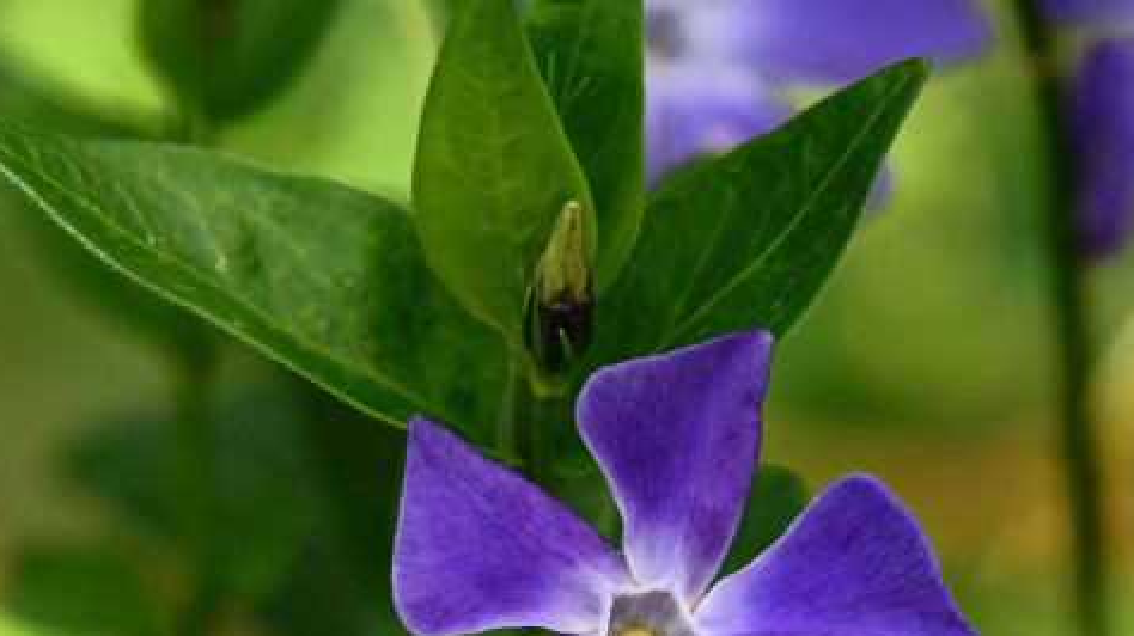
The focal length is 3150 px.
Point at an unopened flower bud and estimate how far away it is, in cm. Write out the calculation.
Pixel: (561, 304)
Endpoints: (549, 398), (575, 199)
Size in the image = √((575 - 549)² + (398 - 199)²) = 201 px
True size ≈ 1.5 cm
Distance from the camera = focal length × true size / size in the image = 3150 × 1.5 / 201 = 23.5 cm
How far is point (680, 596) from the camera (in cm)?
25.5
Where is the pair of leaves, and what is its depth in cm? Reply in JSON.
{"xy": [381, 280], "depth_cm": 25.4}
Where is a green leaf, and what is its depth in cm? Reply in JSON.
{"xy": [264, 261], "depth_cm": 24.9}
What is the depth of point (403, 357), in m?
0.254
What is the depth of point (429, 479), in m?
0.228
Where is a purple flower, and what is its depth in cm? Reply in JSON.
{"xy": [661, 625], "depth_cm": 25.6}
